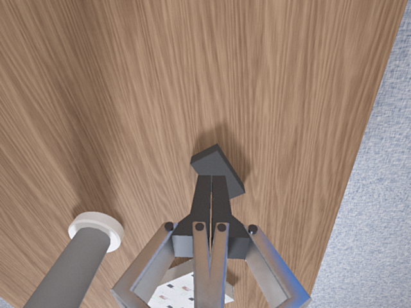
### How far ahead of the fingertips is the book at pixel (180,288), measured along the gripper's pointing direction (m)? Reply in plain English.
Projected onto the approach axis, the distance from the fingertips to the book at pixel (180,288) comes to 0.079 m.

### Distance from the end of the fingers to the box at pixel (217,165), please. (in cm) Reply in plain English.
The box at pixel (217,165) sits 11.3 cm from the gripper's fingertips.

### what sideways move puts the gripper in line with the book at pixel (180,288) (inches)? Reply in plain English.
The horizontal offset in the image from the tool tip to the book at pixel (180,288) is 2.3 in left.

